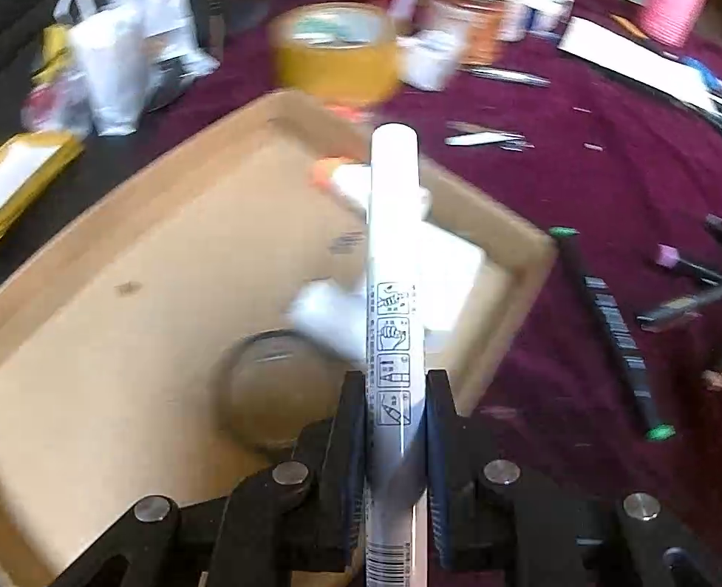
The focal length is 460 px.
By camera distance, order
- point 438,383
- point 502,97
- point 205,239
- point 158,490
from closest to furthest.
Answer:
point 438,383
point 158,490
point 205,239
point 502,97

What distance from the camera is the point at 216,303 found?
0.235m

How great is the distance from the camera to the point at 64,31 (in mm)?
743

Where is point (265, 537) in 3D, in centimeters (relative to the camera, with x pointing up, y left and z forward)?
(-4.0, 1.6, 6.6)

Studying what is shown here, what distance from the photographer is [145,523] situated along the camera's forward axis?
67 mm

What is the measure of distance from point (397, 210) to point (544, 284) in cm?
17.9

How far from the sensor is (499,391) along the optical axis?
0.736 ft

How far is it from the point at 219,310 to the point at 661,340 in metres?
0.270

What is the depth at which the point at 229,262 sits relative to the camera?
251 millimetres

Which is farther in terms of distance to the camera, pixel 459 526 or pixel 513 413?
pixel 513 413

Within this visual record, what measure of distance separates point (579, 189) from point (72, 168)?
0.856m

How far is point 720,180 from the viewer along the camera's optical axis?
13.46 inches

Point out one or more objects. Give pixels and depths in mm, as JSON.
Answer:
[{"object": "white marker pen", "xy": [392, 284], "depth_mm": 113}, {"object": "black tape roll", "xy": [269, 388], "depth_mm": 209}, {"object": "cardboard box", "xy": [51, 358], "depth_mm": 207}]

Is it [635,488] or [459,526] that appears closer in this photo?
[459,526]

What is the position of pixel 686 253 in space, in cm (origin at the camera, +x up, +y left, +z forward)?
(2.8, -25.3, 28.7)

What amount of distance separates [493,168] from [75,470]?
1.083 feet

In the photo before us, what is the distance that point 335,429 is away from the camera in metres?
0.097

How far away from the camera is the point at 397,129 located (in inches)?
5.04
